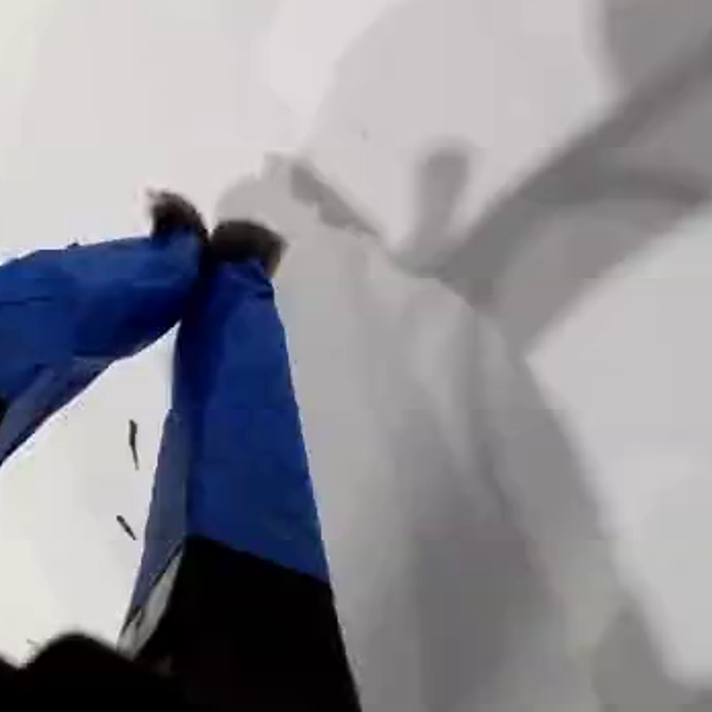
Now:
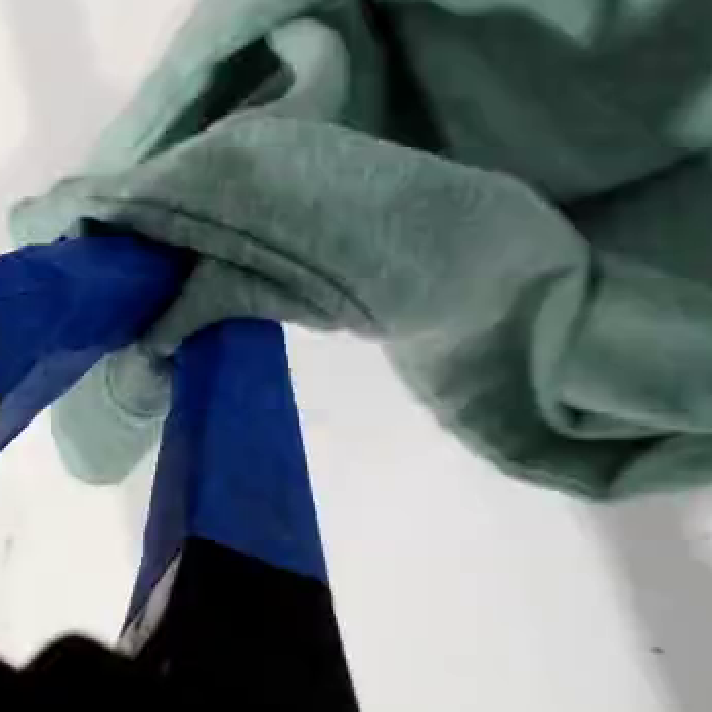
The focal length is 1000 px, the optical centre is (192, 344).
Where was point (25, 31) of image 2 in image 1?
out of view
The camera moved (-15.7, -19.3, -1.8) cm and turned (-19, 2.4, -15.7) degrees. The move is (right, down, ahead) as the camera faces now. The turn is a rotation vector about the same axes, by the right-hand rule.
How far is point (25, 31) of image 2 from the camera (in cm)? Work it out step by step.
Same point in image 1: out of view, so can't triangulate
Depth ≈ 32.2 cm
